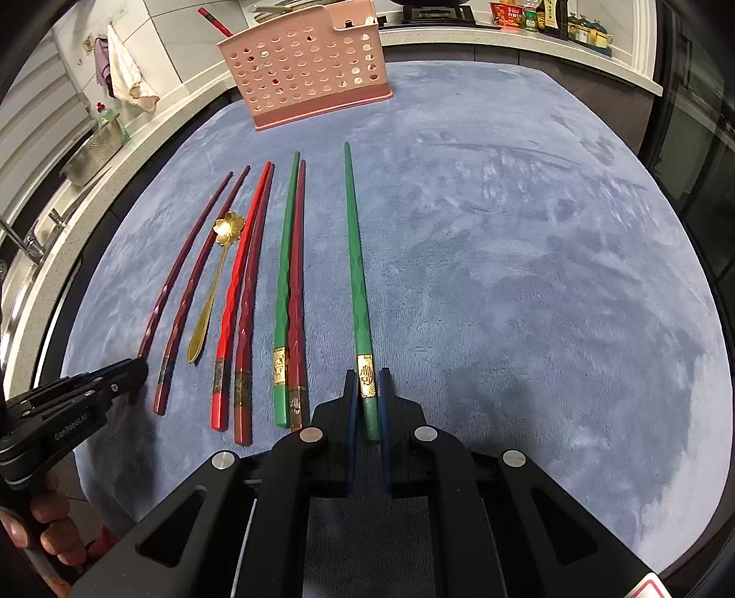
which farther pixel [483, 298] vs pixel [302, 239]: pixel [302, 239]
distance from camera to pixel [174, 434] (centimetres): 13.2
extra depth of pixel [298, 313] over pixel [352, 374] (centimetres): 3.2
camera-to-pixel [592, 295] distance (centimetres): 12.1
